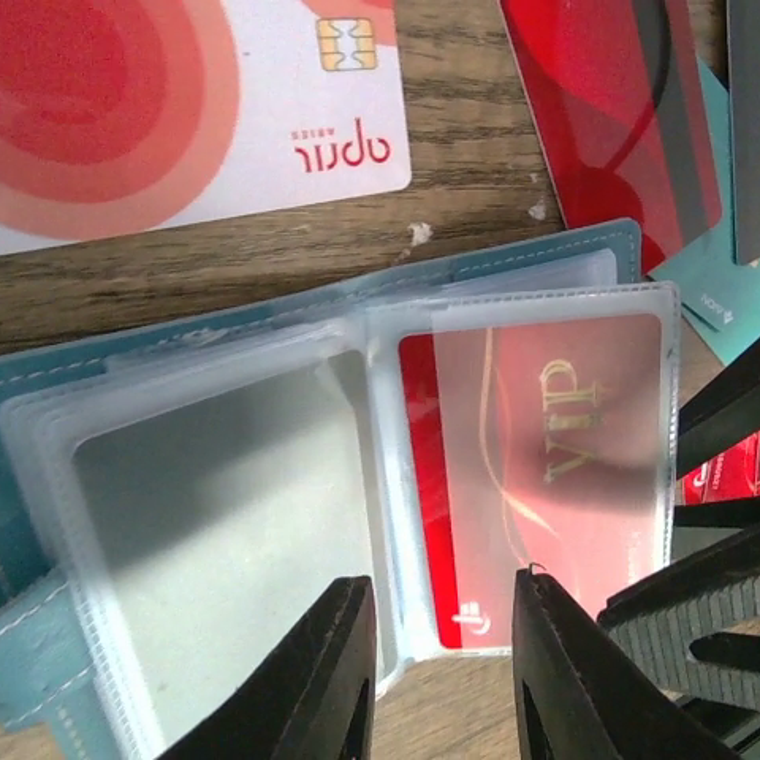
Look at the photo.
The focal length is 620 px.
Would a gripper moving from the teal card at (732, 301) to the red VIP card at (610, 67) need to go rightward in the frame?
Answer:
no
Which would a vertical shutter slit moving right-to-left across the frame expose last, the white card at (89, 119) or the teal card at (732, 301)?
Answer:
the white card
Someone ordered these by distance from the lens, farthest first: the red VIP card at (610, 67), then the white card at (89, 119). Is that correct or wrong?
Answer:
correct
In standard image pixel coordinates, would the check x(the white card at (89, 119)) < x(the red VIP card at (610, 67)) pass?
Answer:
yes
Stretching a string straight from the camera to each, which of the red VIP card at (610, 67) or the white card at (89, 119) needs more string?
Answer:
the red VIP card
